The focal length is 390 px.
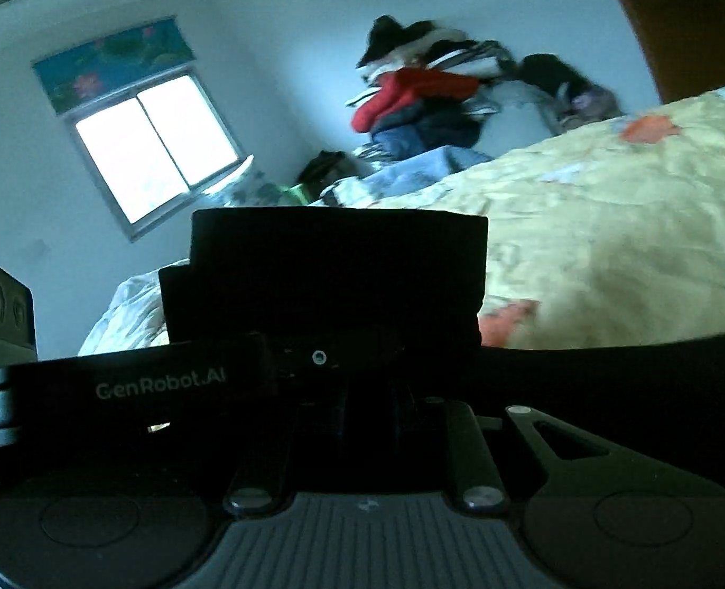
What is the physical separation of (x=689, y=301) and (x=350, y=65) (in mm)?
2925

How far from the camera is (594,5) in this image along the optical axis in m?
1.493

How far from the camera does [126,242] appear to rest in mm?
2223

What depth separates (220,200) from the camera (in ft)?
8.108

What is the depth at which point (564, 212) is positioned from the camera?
1.216ft

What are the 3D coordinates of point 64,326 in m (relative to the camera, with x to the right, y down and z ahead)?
(-1.816, 0.206, 1.889)

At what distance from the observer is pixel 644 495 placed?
0.155 feet

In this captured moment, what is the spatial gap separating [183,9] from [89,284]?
96.66 inches

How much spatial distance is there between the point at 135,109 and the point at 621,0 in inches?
131.10

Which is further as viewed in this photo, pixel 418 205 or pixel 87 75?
pixel 87 75

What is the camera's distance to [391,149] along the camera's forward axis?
185.3 cm

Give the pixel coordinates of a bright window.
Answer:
(156,147)

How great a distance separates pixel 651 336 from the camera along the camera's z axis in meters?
0.187

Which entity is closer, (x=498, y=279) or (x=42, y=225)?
(x=498, y=279)

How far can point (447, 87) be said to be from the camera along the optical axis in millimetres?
1796

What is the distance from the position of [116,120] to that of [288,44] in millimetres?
1466

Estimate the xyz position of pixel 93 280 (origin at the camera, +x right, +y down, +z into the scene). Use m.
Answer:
(-1.688, -0.078, 2.051)
